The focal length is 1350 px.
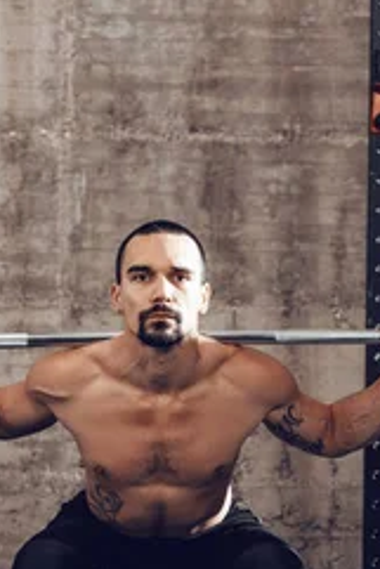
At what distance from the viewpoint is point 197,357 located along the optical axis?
2.97m

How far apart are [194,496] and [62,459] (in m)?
1.25

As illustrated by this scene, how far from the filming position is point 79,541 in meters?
2.94

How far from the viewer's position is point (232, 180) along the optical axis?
4116 millimetres

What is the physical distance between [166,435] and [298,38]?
1638 millimetres

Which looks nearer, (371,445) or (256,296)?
(371,445)

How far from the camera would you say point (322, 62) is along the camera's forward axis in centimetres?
411

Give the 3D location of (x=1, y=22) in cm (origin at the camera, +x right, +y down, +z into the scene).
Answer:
(-58, -80, 411)

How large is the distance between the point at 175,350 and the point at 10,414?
1.34ft

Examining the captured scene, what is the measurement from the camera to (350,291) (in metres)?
4.13

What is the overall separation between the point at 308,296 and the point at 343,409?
3.77 ft

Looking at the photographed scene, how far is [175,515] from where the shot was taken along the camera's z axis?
295 centimetres

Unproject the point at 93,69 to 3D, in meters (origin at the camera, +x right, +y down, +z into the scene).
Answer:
(-0.30, -0.65, 4.11)

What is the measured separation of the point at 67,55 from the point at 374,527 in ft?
5.76

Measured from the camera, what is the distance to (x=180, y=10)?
4.10 meters

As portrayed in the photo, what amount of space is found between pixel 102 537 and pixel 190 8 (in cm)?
181

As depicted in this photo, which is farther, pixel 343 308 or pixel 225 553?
pixel 343 308

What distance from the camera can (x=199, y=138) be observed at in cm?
411

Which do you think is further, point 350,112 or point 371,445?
point 350,112

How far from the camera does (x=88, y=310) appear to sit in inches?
163

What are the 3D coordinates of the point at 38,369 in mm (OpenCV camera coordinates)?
(-341, 192, 3028)
